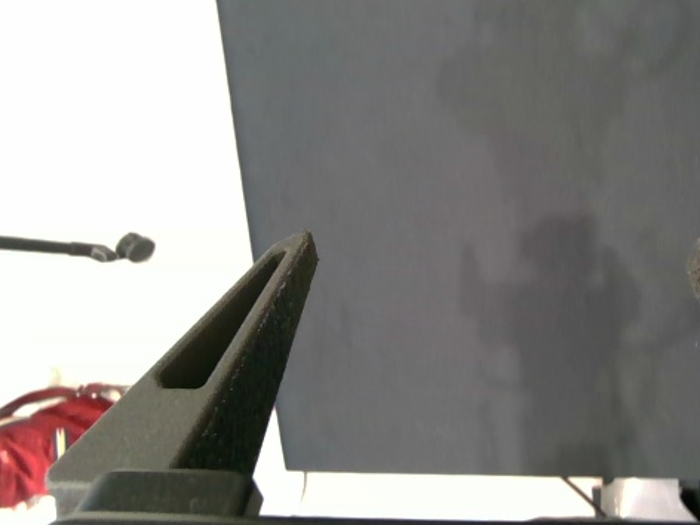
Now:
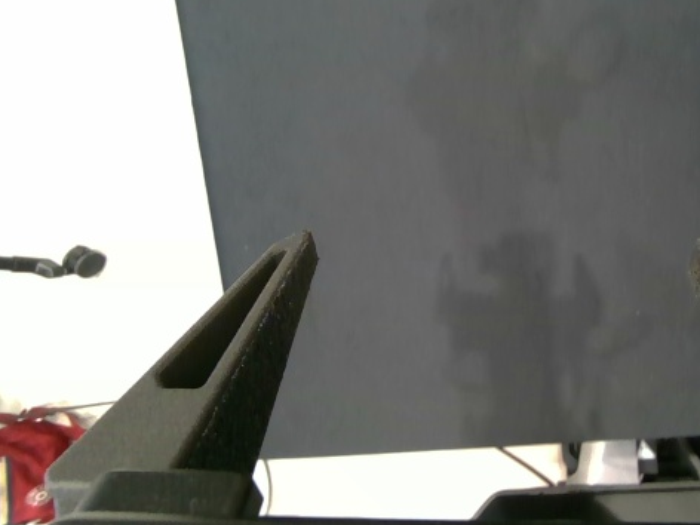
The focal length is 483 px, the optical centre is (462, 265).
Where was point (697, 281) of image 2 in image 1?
on the gripper
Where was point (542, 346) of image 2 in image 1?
[584, 356]
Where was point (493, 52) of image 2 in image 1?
[537, 44]
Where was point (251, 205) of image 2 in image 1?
[287, 205]
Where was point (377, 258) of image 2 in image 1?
[414, 261]
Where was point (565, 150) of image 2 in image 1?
[614, 150]
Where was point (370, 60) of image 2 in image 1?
[407, 54]
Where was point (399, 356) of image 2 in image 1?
[436, 361]
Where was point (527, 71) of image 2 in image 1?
[574, 65]
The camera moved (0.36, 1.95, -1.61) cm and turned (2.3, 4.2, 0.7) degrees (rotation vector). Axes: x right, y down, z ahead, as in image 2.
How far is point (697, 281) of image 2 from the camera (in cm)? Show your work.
Same point in image 1: it moves with the camera, so can't triangulate
Depth ≈ 12.2 cm
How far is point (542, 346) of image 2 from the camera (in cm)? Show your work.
Same point in image 1: (584, 356)
Lens distortion: small
Corrected for the turn = (584, 356) rotated by (-2.3, -4.2, -0.7) degrees = (549, 373)
Parallax in y = 373 − 346 = 27 px
Pixels from centre = 373 − 265 = 108 px
Depth = (focal length × move down − pixels from centre × move ahead) / parallax = (483 × 1.95 − 108 × (-1.61)) / 27 = (941.85 − (-173.88)) / 27 = 1115.73 / 27 = 41.3 cm
